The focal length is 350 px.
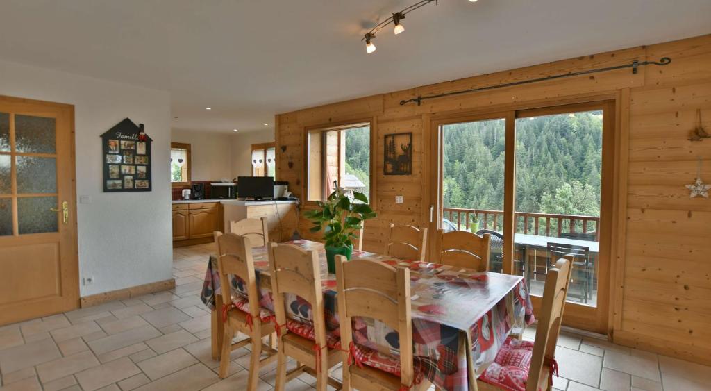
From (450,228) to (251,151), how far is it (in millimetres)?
5922

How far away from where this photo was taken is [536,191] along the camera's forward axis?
3551mm

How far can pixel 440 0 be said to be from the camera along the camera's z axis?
221cm

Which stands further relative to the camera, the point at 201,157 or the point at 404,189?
the point at 201,157

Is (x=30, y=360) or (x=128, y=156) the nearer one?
(x=30, y=360)

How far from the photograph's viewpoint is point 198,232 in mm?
7180

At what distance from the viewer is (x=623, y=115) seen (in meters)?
2.97

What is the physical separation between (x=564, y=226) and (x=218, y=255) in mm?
3123

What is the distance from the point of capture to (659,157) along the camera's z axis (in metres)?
2.84

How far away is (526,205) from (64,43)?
4.38 meters

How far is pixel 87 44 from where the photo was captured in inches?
115

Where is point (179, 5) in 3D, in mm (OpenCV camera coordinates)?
(-1119, -1210, 2252)

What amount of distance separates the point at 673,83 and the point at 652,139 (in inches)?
17.4

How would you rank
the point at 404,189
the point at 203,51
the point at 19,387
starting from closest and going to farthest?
the point at 19,387
the point at 203,51
the point at 404,189

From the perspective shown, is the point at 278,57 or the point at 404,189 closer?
the point at 278,57

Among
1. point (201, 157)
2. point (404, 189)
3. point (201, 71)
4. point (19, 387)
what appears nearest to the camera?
point (19, 387)

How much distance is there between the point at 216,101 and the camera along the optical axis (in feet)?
16.7

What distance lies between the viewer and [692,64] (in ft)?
8.91

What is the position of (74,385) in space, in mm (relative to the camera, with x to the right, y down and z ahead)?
(-1906, 1291, 2404)

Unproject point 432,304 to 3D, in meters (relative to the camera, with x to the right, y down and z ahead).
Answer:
(0.37, 0.53, 1.72)

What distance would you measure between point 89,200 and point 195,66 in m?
1.91

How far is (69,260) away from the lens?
3760 mm

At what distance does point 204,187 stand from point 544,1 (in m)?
7.54
